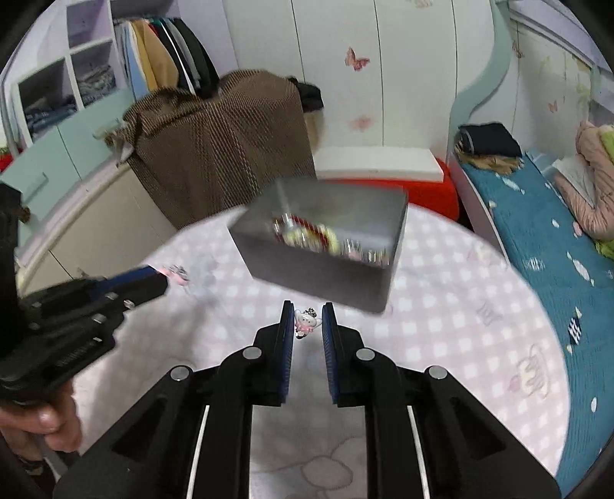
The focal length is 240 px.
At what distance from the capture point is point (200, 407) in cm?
6.2

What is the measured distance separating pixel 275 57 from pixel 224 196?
88.2 centimetres

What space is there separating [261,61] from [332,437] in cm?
139.8

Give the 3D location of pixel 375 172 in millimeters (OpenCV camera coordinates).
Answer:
(305, -344, 983)

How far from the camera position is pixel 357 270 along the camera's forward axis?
161 mm

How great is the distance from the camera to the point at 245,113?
563mm

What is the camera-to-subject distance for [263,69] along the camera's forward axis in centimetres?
96.6

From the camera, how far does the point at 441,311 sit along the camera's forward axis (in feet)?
0.59

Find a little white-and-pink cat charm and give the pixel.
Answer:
(306,323)

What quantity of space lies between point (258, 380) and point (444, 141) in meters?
1.39

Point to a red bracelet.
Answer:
(307,230)

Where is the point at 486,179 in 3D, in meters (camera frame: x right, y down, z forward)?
(0.763, -0.300, 0.761)

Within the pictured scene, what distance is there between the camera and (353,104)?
1.04 metres

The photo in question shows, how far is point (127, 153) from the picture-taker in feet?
2.01

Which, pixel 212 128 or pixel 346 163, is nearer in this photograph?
pixel 212 128

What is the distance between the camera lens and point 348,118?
1.10 metres

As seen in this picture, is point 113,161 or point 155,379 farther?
point 113,161

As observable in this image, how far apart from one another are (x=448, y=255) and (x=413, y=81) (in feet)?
3.66

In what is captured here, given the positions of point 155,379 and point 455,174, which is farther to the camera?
point 455,174

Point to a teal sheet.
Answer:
(556,238)
